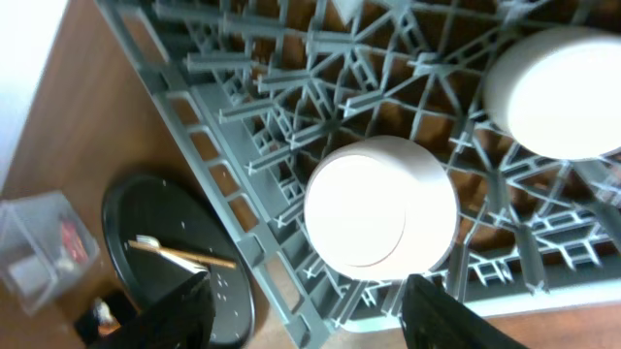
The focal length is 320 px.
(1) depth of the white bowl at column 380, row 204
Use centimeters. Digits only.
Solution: 22.7
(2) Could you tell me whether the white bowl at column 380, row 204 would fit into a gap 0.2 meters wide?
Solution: Yep
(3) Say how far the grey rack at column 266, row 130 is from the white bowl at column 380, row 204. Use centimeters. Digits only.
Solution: 17.1
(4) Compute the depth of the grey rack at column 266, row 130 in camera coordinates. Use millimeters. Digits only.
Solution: 348
